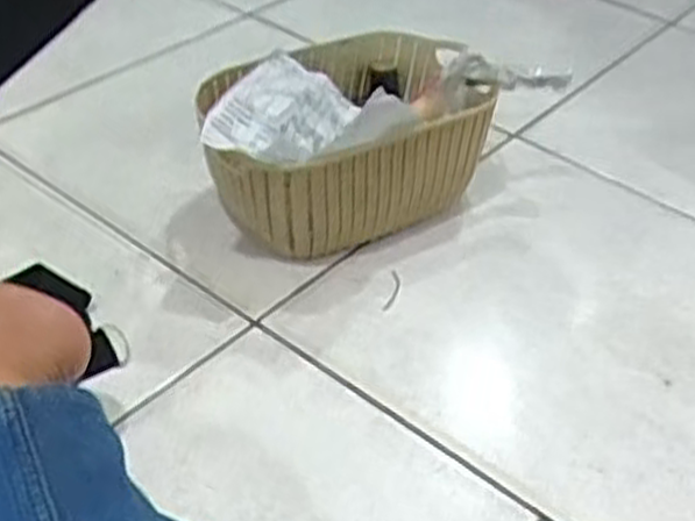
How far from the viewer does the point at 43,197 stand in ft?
2.811

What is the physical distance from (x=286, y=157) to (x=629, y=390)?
325 mm

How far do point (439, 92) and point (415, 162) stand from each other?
2.90 inches

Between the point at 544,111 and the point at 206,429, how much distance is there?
526 millimetres

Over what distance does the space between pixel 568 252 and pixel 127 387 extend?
1.331ft

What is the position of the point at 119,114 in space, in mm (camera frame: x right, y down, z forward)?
(-239, -153, 967)

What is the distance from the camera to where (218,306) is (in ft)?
2.503

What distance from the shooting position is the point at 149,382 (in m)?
0.696

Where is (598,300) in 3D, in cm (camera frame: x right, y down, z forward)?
(21.3, 3.4, 78.7)

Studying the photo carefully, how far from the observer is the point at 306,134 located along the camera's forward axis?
0.795m

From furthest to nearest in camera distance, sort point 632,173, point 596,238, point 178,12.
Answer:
point 178,12, point 632,173, point 596,238

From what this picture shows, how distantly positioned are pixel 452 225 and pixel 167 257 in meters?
0.262

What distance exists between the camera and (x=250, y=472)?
63.6 cm

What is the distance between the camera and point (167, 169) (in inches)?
35.82

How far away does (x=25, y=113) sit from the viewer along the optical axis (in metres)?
0.934

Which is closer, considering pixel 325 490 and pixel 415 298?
pixel 325 490

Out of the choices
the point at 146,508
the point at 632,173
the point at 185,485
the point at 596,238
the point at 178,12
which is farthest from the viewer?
the point at 178,12

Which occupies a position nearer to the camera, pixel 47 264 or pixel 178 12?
pixel 47 264

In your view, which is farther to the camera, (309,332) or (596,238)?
(596,238)

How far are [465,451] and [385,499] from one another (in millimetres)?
73

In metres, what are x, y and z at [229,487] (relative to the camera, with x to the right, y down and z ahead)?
(-0.079, 0.154, 0.623)

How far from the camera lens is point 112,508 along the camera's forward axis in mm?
456

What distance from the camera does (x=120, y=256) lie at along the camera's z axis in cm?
79.9
